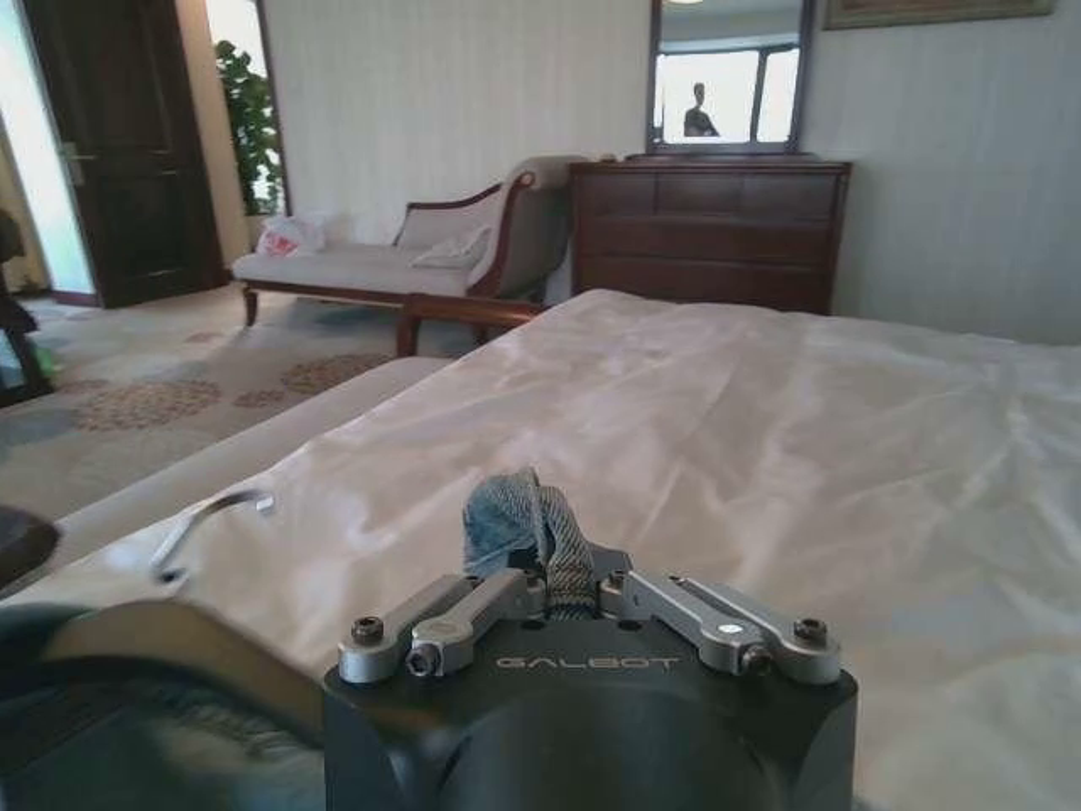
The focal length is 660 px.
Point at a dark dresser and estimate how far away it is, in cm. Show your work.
Location: (678, 228)
Endpoints: (574, 213), (840, 237)
Apparent size = sqrt((840 - 574)**2 + (237 - 213)**2) = 267 px
Real size ~ 113.3 cm
Depth = focal length * real size / apparent size = 660 * 113.3 / 267 = 280.1 cm
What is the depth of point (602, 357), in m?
1.154
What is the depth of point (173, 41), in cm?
419.9
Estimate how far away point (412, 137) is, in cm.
376.4
